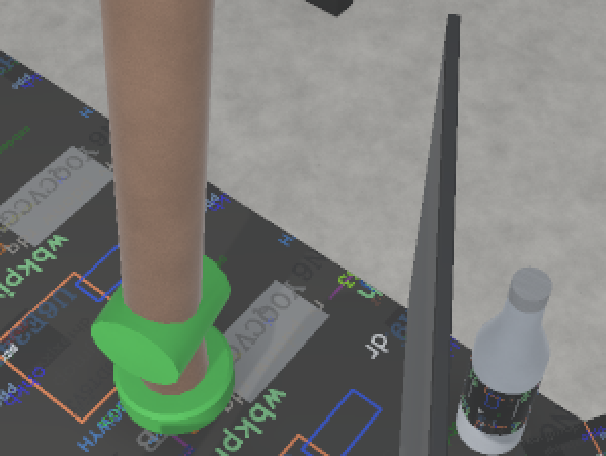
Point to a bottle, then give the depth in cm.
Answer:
(507, 367), 83.9 cm

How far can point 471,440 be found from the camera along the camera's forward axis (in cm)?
95.1

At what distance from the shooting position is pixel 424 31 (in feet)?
7.587

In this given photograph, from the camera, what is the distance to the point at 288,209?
202.7 centimetres

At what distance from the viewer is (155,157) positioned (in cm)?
67.0

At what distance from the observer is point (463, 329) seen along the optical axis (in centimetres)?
186.9

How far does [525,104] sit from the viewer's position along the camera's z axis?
2184 millimetres
